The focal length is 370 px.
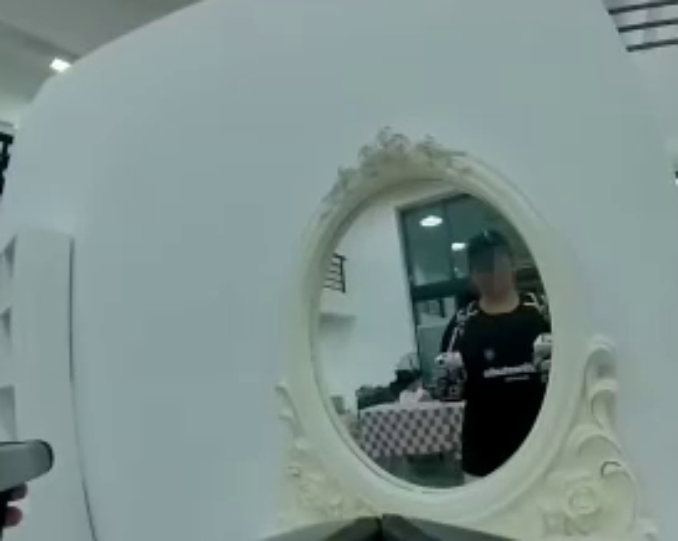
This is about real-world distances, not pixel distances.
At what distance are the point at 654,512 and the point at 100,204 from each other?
1.855 m

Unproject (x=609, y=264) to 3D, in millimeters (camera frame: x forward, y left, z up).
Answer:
(486, -406, 23)

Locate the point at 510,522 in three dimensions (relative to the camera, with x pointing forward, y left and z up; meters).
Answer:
(0.469, -0.269, -0.395)

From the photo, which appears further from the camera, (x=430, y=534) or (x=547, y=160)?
(x=547, y=160)

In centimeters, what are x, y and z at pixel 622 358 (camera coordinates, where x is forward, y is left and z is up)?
(44.8, -41.4, -11.7)

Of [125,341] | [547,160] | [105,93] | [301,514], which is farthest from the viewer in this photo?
[105,93]

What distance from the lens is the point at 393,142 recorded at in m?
0.668

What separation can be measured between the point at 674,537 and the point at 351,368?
0.651 metres

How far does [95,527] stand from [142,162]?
1435 mm

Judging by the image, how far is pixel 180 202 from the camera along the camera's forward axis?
1.038 metres

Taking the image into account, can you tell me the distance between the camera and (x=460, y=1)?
71.9 cm

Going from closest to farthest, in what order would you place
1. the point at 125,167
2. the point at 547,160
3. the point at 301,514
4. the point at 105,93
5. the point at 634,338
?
the point at 634,338, the point at 547,160, the point at 301,514, the point at 125,167, the point at 105,93

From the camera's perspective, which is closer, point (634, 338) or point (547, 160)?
point (634, 338)

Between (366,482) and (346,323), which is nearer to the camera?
(366,482)

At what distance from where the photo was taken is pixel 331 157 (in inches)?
30.68

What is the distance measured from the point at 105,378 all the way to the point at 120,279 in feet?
1.187

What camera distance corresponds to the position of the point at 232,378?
0.823 meters

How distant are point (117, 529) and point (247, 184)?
1.314m

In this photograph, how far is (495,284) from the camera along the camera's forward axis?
0.609 meters

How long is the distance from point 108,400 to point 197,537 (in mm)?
610

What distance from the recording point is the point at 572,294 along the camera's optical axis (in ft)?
1.624

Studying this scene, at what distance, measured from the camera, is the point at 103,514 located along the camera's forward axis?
1162mm

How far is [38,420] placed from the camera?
122.2cm
